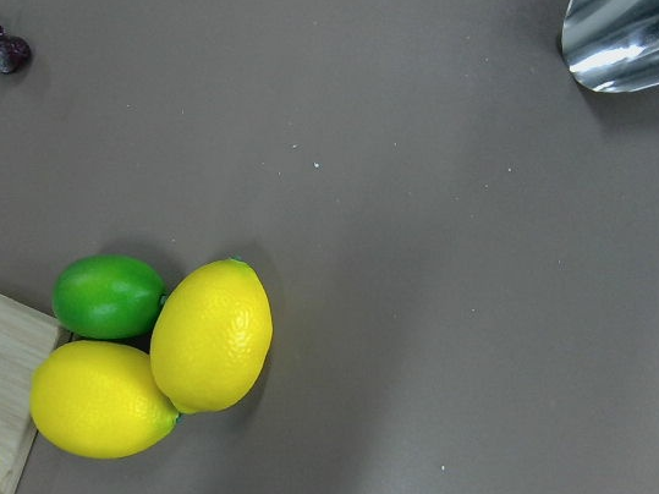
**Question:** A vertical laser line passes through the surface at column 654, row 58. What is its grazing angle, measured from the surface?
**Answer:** 77 deg

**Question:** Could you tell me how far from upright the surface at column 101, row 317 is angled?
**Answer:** 67 deg

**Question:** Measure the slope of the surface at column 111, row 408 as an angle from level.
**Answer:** 19 deg

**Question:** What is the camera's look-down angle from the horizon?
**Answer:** 79 deg

